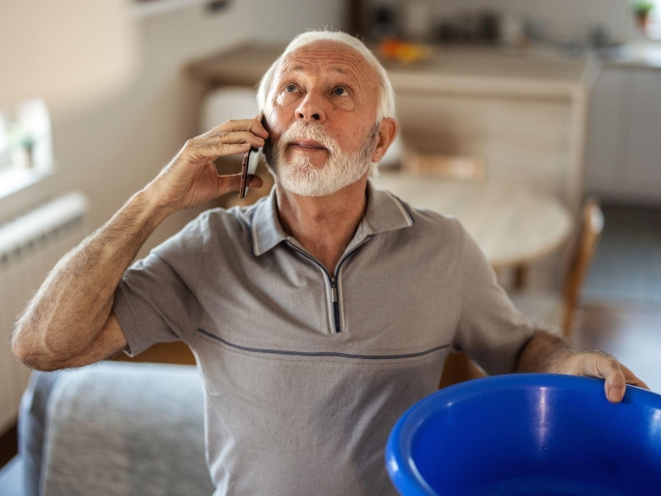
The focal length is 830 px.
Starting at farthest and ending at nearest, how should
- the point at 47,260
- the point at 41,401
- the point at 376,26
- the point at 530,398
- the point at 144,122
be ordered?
the point at 376,26, the point at 144,122, the point at 47,260, the point at 41,401, the point at 530,398

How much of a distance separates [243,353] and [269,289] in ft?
0.39

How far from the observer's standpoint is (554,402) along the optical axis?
1244 millimetres

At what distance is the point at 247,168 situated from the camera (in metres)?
1.37

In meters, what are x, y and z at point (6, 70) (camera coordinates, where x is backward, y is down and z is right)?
(-2.78, -0.59, -1.08)

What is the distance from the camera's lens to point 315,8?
227 inches

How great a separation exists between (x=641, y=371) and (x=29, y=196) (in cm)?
261

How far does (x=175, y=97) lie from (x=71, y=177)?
3.13 feet

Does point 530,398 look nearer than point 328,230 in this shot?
Yes

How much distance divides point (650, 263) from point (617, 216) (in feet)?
2.79

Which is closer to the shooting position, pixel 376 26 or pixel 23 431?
pixel 23 431

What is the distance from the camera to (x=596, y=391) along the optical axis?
1.23 metres

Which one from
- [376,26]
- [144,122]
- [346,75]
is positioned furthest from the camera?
[376,26]

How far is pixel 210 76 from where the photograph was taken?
4.23 meters

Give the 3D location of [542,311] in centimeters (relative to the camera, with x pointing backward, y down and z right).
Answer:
(-299, 23, 77)

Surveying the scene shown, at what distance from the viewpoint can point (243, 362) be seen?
1409mm

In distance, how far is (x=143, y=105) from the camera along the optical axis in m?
3.75

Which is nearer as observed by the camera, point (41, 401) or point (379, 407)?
point (379, 407)

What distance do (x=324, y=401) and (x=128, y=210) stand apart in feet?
1.51

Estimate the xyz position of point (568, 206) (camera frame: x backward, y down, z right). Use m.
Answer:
(-3.96, -0.20, 1.15)

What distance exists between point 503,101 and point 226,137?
286cm

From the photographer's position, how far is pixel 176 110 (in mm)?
4082

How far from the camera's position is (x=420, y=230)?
1503mm
